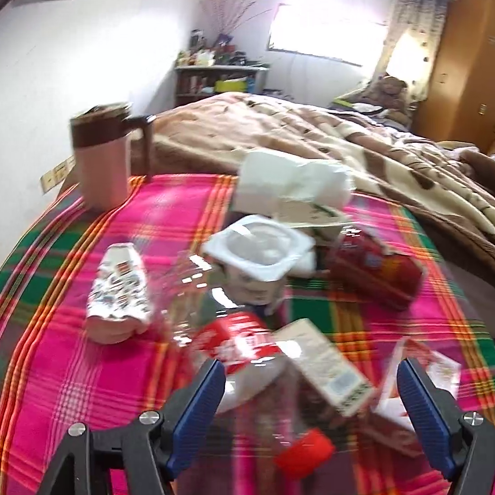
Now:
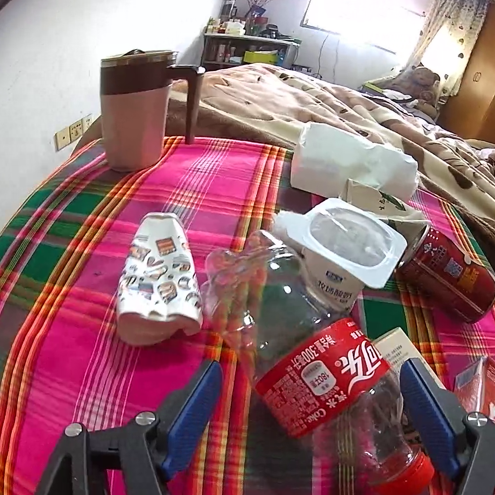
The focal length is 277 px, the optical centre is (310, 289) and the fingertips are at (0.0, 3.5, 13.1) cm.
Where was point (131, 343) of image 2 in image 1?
[101, 343]
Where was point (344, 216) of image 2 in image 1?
[259, 229]
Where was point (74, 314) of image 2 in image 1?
[60, 325]
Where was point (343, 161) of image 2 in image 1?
[277, 182]
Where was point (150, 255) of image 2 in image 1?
[112, 276]
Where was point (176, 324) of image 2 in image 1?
[129, 325]
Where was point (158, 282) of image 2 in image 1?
[118, 295]
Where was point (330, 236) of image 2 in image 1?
[241, 246]
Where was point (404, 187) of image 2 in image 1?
[335, 196]
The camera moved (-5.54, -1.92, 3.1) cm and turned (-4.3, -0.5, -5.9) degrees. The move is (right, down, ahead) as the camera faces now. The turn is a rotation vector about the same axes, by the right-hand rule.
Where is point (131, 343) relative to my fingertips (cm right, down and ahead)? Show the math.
Match in image 1: (101, 343)
Lens distortion: large, but it mostly cancels out here
Corrected for the turn = (101, 343) rotated by (4.3, 0.5, 5.9) degrees = (103, 300)
Shift in y = 300 - 343 = -43 px
Pixels from centre = 300 - 289 = 11 px
Depth = (focal length * move down - pixels from centre * move ahead) / shift = (277 * (-1.92) - 11 * 3.1) / (-43) = (-531.84 - 34.1) / (-43) = -565.94 / (-43) = 13.2 cm
Right of the camera: about -10.2 cm
Down from the camera: about 3.1 cm
Offset = (right, down, depth) - fingertips = (-10.2, 3.1, 13.2) - (0.0, 3.5, 13.1) = (-10.2, -0.4, 0.1) cm
Between the fingers? no
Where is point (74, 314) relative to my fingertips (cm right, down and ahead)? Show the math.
Match in image 1: (60, 325)
Lens distortion: too large to triangulate
Depth: about 13.1 cm
Right of the camera: about -15.4 cm
Down from the camera: about 1.6 cm
Offset = (right, down, depth) - fingertips = (-15.4, 1.6, 13.1) - (0.0, 3.5, 13.1) = (-15.4, -1.9, 0.0) cm
Between the fingers? no
